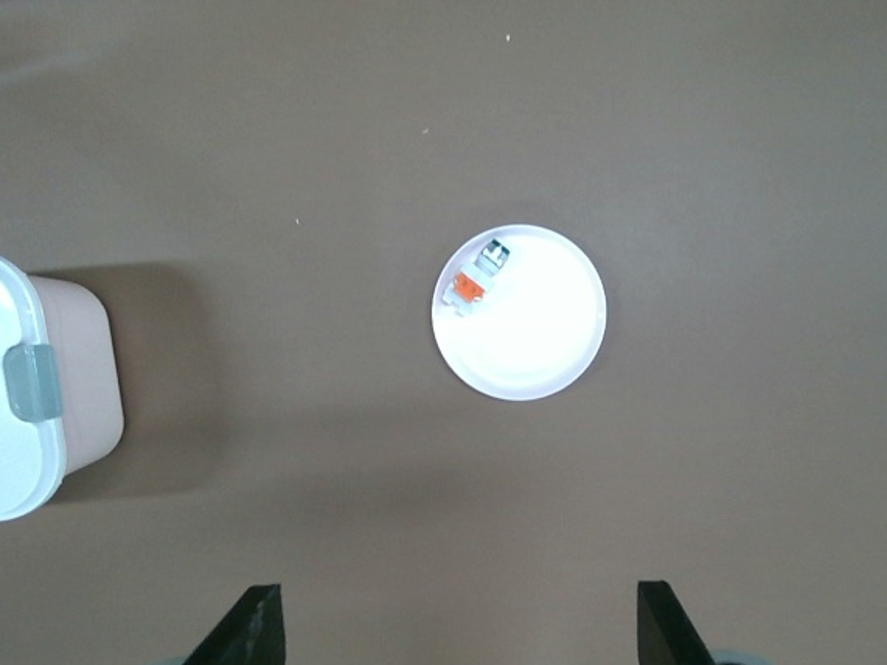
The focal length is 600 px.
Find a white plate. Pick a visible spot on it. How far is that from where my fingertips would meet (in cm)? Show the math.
Where the fingertips would meet: pixel (460, 594), depth ≈ 16.4 cm
White plate: pixel (530, 337), depth ≈ 65.1 cm
Forward = object depth - fingertip depth = 65.1 - 16.4 = 48.7 cm
Right of the fingertips ≈ 4.3 cm
Down from the fingertips ≈ -10.0 cm
Distance = sqrt(forward^2 + right^2 + down^2) = sqrt(48.7^2 + 4.3^2 + (-10.0)^2) = 49.9 cm
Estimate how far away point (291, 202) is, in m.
0.64
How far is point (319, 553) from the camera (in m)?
0.68
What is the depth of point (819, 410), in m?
0.66
